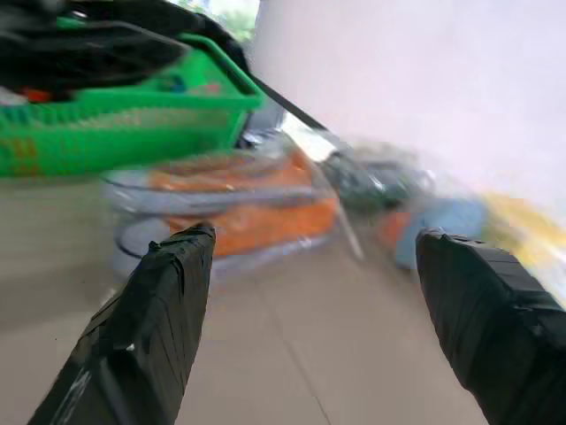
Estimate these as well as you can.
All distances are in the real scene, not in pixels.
Question: How far is point 155,284 located from point 462,258?
Answer: 64 millimetres

Question: Can you tell how far point 164,297 is from the camera?
Answer: 63 millimetres

Question: What depth does the camera see point 510,323 at?
Answer: 61 millimetres

